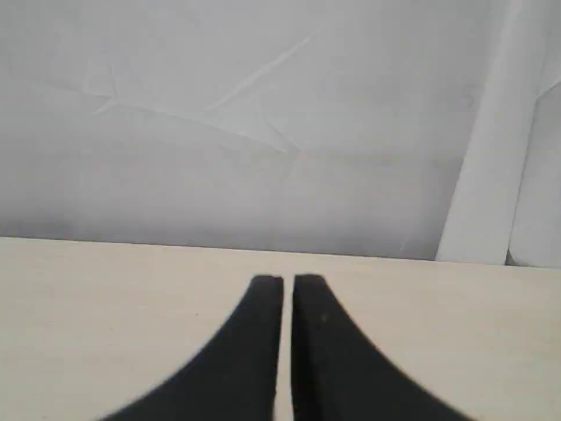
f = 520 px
The camera is separated from the white curtain at pixel (197, 128) by 66.8 centimeters.
The camera sees pixel (497, 167) at a depth of 65.5 centimeters.
Looking through the camera, pixel (89, 48) is about 63.0 centimeters away.
From the viewpoint of this photo, pixel (534, 171) is 66.0 centimeters away.
A straight line from pixel (219, 96) to the white curtain at pixel (197, 128) would be 5.0 centimeters long.
